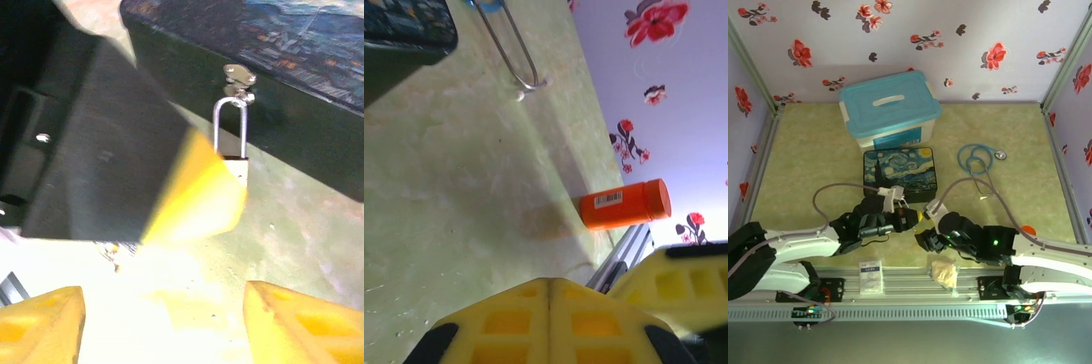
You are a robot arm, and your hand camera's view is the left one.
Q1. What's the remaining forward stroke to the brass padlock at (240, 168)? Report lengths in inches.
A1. The brass padlock at (240, 168): 5.8 inches.

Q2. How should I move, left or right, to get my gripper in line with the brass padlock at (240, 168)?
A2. For the brass padlock at (240, 168), it's right.

